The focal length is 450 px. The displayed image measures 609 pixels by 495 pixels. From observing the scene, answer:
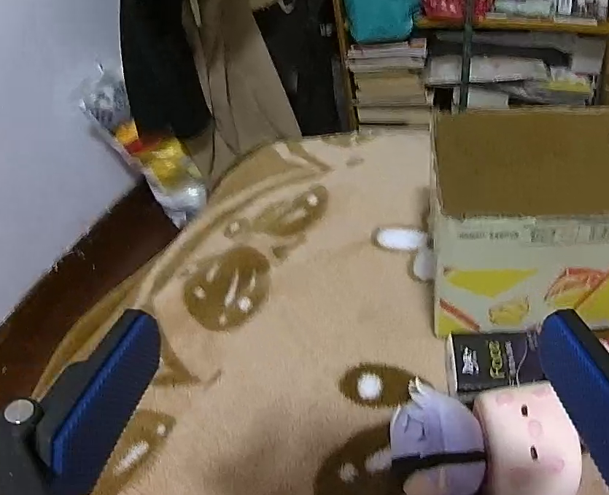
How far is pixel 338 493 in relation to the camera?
0.25 m

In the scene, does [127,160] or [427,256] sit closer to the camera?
[427,256]

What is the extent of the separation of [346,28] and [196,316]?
0.85 m

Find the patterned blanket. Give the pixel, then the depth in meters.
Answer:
(240, 474), 0.268 meters

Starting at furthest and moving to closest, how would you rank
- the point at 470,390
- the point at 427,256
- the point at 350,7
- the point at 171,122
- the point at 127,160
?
the point at 127,160
the point at 171,122
the point at 350,7
the point at 427,256
the point at 470,390

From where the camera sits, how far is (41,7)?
84.2 centimetres

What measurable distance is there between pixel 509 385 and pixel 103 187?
1.19 meters

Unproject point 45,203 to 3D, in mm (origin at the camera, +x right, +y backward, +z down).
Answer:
(-669, -1017, -91)

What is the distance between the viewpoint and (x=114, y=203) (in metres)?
1.24

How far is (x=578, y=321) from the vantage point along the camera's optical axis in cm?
9.2

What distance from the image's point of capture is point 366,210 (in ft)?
1.46

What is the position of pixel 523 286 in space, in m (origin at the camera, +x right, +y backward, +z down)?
(0.137, -0.261, 0.028)

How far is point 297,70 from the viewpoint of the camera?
3.724 feet

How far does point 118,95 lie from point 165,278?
740 mm

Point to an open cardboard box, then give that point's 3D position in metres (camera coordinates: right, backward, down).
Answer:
[590, 219], at (0.161, -0.217, -0.012)

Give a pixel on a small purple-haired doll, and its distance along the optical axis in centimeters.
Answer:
(437, 459), 19.1 centimeters

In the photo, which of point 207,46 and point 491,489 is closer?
point 491,489

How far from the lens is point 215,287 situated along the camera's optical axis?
40.8cm

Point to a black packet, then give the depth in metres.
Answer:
[491,361], 0.268 metres

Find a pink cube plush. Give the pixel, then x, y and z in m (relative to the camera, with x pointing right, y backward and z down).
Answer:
(528, 445), at (0.113, -0.199, 0.109)

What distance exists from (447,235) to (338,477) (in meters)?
0.16

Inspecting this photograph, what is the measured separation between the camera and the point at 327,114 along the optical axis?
1.20 meters
